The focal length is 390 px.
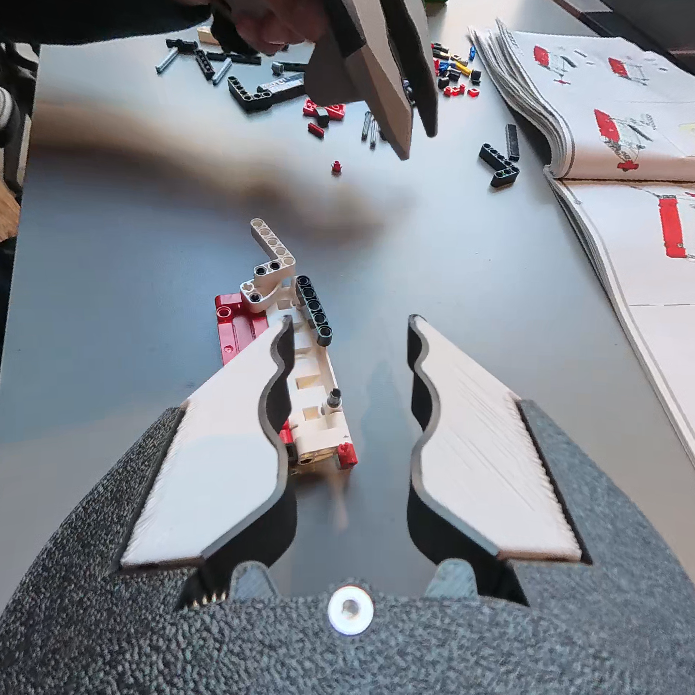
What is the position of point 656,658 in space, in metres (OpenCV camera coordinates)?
(0.040, 0.041, 0.049)

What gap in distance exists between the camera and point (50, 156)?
0.882 ft

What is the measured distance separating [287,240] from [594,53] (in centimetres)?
42.5

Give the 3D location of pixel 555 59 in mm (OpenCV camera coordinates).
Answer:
(206, -283, 392)

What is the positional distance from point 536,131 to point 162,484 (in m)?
0.39

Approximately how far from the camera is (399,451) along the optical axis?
176 mm

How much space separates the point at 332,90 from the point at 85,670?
10.73 inches

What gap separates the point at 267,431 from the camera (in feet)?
0.28

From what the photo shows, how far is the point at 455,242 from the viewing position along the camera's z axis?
10.06 inches

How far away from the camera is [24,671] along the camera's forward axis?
0.05m

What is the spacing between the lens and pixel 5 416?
0.562 feet

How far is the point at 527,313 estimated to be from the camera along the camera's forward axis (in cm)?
22.8

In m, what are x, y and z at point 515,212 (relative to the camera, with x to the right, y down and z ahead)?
(0.119, -0.094, 0.277)

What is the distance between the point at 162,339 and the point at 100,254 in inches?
2.86

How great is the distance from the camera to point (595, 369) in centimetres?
21.0

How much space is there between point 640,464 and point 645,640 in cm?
16.6

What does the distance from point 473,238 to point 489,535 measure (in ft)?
0.75

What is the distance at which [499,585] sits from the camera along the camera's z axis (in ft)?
0.21
